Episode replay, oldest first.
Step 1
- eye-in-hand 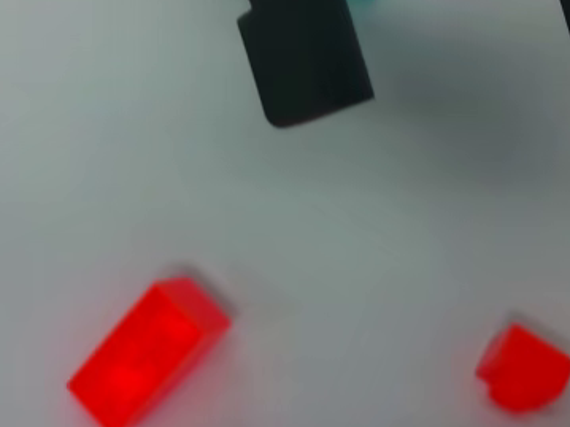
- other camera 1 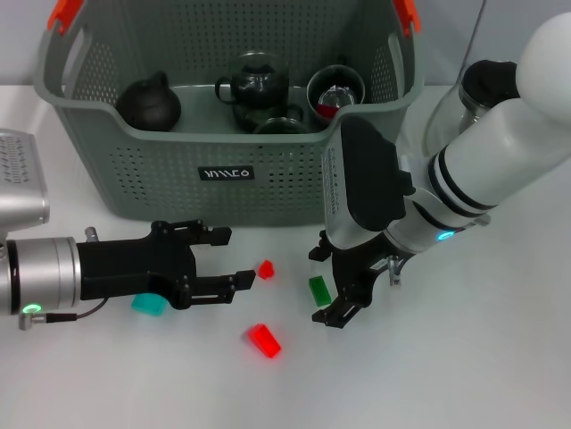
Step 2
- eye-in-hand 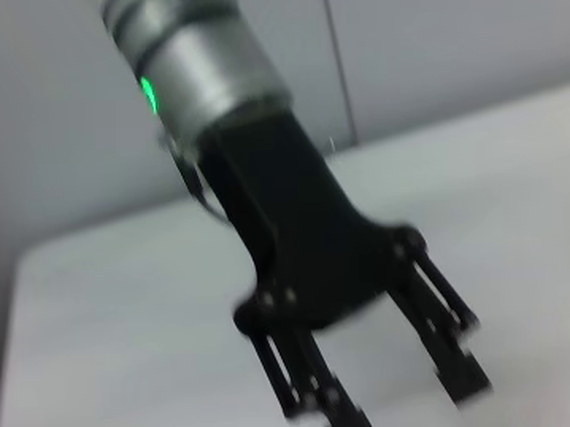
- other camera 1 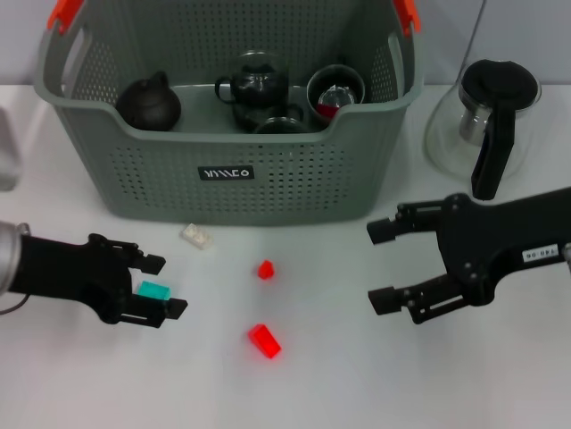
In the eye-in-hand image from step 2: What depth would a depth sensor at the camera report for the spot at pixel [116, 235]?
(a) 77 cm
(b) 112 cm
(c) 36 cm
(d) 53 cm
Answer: a
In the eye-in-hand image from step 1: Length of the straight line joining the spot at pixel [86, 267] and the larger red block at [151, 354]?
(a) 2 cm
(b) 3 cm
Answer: b
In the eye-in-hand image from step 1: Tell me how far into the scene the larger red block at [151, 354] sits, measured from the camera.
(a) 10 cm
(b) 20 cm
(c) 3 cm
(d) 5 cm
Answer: b
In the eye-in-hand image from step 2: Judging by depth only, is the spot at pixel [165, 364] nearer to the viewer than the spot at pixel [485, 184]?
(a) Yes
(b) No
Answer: a
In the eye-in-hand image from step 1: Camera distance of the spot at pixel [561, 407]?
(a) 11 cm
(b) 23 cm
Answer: b
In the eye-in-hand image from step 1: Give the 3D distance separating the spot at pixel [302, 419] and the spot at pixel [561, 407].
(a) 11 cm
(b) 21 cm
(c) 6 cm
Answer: c
